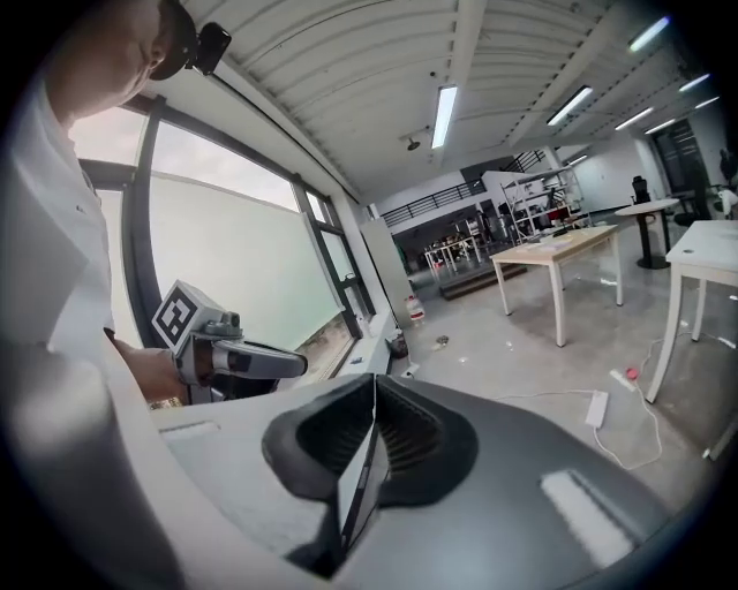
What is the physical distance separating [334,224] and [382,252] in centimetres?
90.1

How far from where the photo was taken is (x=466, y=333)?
186.4 centimetres

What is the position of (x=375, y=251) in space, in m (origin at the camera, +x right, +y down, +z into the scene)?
(0.046, -0.599, 2.699)

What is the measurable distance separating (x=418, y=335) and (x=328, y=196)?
2609mm

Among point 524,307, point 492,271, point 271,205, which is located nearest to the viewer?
point 271,205

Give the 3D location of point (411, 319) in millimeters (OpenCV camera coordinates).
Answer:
(595, 458, 2645)

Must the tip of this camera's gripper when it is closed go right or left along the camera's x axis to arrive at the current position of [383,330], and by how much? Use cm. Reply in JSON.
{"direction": "right", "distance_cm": 13.9}

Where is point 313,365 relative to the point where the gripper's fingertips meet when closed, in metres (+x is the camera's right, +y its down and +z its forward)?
(-0.515, 0.615, 1.325)

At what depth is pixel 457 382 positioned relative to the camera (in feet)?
4.020

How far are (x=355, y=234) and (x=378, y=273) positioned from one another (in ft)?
2.391

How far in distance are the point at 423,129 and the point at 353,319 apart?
293.5 centimetres

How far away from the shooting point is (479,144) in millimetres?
2722

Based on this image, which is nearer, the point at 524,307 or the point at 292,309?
the point at 292,309

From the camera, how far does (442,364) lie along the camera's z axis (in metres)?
1.522

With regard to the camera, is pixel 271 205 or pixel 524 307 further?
pixel 524 307

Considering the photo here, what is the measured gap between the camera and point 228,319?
199 millimetres

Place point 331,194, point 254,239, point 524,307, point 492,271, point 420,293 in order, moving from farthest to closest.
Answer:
point 420,293 > point 492,271 > point 331,194 > point 524,307 > point 254,239

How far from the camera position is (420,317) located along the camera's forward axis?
100.54 inches

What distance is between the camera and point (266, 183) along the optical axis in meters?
1.421

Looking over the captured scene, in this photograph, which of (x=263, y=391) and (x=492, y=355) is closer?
(x=263, y=391)

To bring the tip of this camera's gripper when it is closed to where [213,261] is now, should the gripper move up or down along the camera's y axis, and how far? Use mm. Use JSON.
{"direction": "up", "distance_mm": 218}

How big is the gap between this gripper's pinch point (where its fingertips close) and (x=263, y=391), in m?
0.168

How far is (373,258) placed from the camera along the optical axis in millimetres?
2755

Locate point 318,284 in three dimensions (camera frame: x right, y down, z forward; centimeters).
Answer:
(-55.6, -6.3, 177.7)

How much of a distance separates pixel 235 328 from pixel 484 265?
4588 mm

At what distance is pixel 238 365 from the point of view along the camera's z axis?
0.499 ft

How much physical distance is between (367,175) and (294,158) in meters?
1.816
